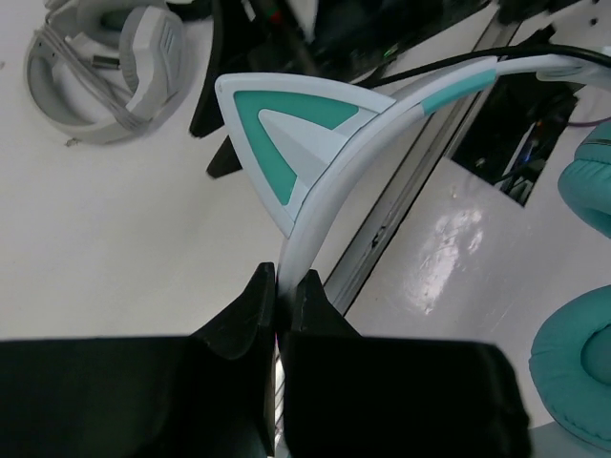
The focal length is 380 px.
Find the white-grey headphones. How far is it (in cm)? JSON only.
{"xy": [149, 42], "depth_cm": 44.1}
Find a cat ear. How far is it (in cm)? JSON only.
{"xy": [289, 123], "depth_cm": 11.1}
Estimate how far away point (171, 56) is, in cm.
47.1
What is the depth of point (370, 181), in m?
0.51
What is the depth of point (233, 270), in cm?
47.0
